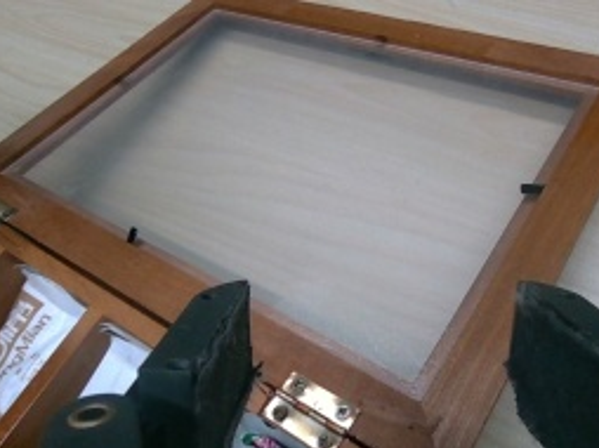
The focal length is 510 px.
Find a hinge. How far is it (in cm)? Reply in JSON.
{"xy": [307, 411], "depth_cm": 14.5}
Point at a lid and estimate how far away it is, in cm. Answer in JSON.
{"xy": [350, 159], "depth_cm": 24.8}
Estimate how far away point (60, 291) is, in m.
0.19
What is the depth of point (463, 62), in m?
0.24
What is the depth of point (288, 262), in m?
0.23
